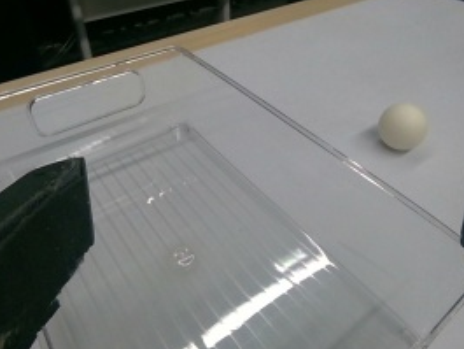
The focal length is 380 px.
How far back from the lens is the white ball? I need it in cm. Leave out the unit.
31.2

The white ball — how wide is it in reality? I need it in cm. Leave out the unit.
3.7

